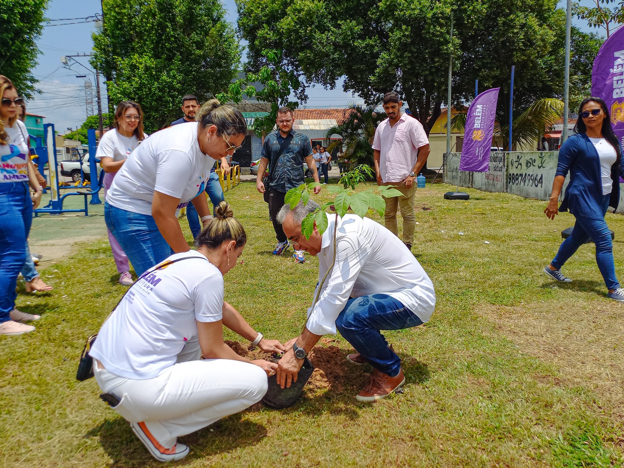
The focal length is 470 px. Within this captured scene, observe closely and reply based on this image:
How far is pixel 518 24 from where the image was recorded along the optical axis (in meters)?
20.5

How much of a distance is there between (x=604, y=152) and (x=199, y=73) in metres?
24.5

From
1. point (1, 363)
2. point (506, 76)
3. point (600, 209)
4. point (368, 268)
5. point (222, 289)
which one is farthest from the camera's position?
point (506, 76)

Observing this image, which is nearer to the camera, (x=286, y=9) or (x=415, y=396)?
(x=415, y=396)

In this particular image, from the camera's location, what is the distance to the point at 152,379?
2250mm

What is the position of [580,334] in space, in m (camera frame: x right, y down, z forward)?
(2.20, 0.82, 3.79)

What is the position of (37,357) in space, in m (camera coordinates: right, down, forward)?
(-2.05, 0.93, 3.52)

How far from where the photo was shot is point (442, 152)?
43.2 m

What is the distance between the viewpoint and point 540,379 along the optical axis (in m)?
3.11

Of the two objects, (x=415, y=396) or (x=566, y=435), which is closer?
(x=566, y=435)

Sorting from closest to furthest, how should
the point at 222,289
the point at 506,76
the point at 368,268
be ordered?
the point at 222,289 < the point at 368,268 < the point at 506,76

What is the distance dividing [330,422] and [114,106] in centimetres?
2748

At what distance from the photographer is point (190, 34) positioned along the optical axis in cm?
2552

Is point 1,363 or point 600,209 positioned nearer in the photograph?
point 1,363

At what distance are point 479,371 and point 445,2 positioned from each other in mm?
20690

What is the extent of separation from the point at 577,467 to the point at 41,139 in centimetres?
1445

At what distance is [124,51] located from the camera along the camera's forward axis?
26.2 m

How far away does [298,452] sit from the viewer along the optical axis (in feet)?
8.12

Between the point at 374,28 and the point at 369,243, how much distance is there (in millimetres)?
22228

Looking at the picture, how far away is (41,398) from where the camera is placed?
3002 millimetres

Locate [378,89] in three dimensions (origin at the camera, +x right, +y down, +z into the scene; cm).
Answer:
(332, -717, 2306)

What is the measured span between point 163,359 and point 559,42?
26257 millimetres

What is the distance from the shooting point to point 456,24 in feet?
68.9
